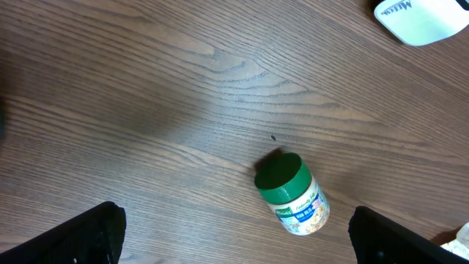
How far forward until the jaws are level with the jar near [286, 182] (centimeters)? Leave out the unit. 14.3
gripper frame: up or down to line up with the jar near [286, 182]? down
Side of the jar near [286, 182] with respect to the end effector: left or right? right
